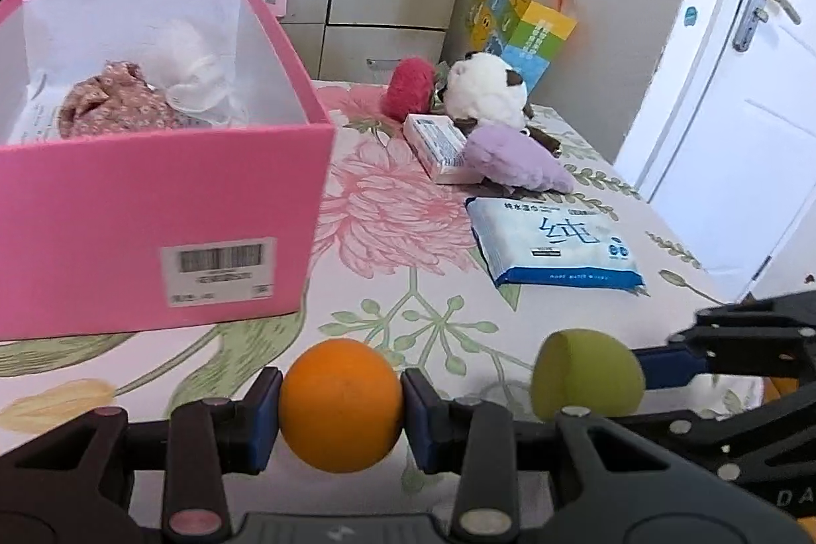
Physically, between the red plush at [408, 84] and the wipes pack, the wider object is the wipes pack.
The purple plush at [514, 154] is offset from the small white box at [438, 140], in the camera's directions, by 0.043m right, 0.020m down and 0.053m back.
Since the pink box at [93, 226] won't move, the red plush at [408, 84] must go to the left in the image to meet it.
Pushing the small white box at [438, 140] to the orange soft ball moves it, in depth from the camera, closer
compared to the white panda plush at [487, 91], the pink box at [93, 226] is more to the left in this shot.
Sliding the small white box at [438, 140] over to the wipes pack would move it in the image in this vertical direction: down.
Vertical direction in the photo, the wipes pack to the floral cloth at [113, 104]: up.
